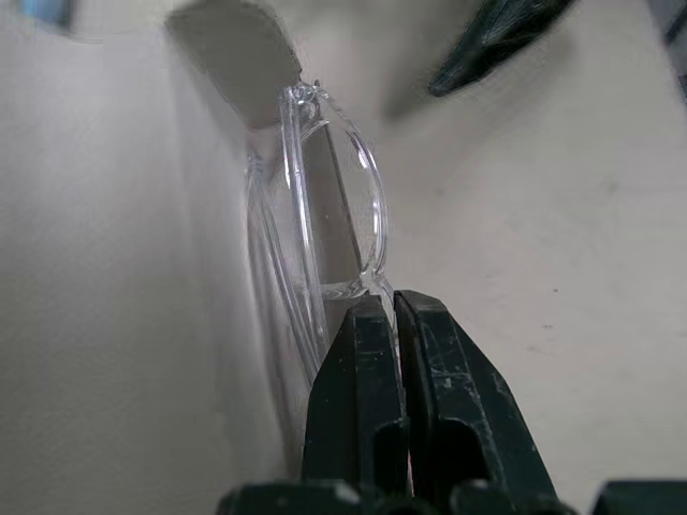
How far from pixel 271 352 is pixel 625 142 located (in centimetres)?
13.2

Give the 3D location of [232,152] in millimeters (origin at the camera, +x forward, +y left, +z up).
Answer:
(133, 35, 34)

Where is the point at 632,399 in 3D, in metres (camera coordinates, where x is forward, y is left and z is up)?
(0.122, -0.085, -0.041)

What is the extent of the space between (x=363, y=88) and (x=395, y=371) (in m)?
0.112

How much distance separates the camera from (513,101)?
0.472 feet

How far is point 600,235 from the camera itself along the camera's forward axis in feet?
0.437

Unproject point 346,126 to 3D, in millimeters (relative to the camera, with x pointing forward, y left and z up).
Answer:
(143, -1, 45)

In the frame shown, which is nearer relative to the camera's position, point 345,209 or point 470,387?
point 470,387

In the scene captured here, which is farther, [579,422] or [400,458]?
[579,422]

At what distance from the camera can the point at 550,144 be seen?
14.0 centimetres

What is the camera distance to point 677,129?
0.454 feet

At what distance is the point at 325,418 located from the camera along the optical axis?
6.1 centimetres

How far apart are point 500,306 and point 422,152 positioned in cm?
5.6

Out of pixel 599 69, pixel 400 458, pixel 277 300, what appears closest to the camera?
pixel 400 458

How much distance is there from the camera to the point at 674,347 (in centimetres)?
12.5

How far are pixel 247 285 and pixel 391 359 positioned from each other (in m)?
0.059

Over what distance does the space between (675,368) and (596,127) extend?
8.0cm

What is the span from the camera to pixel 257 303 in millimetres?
115

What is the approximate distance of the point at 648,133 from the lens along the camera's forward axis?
13.9cm

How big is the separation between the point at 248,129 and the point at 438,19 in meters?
0.082

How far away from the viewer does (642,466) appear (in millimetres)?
118

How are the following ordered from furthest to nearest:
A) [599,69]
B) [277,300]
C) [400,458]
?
[599,69]
[277,300]
[400,458]
